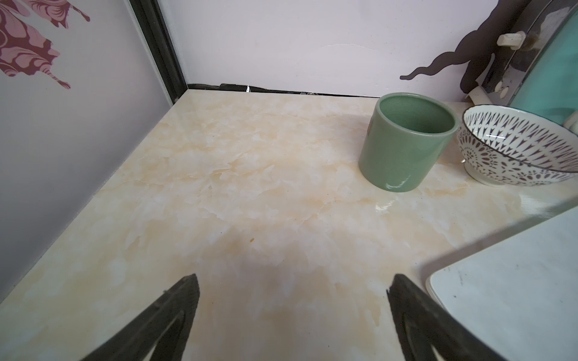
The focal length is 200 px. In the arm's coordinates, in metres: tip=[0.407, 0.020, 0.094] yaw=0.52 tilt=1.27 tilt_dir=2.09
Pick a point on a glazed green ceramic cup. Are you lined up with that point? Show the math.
Glazed green ceramic cup: pixel (407, 144)
Where the gripper would land if lowered straight down: (289, 327)
Offset right in the picture ~ 0.112 m
Offset up in the picture ~ 0.124 m
Picture right, in the arm's axes = (cos(yaw), sin(yaw)) = (cos(0.52), sin(0.52)) = (0.868, 0.497)
Picture up, in the arm's axes = (-sin(yaw), cos(yaw)) = (-0.497, 0.868)
Move = offset right * picture right + offset up * picture up = 0.112 * (0.868, 0.497) + 0.124 * (-0.497, 0.868) = (0.036, 0.163) m
Target = tip + move = (0.407, 0.020) + (0.036, 0.163) = (0.443, 0.183) m
Length of the move = sqrt(0.036**2 + 0.163**2) = 0.167 m
Lined up (within 0.02 m)? 0.167 >= 0.02, so no
